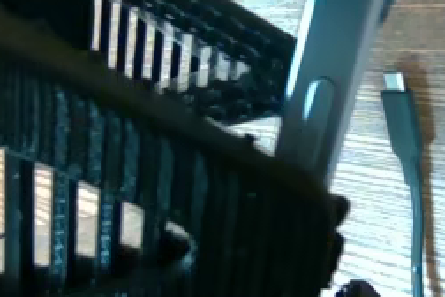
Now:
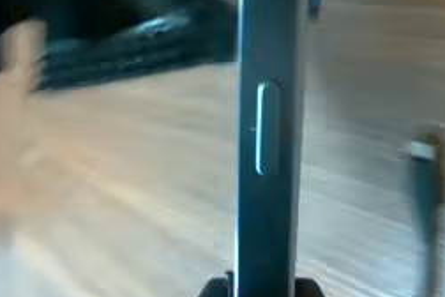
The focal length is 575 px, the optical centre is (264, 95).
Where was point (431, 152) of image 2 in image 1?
[401, 81]
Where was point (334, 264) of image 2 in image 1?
hidden
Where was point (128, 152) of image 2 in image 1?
hidden
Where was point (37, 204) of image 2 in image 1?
out of view
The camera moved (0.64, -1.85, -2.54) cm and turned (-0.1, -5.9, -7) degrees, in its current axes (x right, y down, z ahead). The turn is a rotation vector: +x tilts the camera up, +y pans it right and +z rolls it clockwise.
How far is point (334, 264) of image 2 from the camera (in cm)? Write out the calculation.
In image 1: hidden, so can't triangulate
Depth by eye ~ 25.9 cm
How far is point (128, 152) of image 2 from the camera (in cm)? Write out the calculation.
In image 1: hidden, so can't triangulate
Depth by eye ~ 37.0 cm
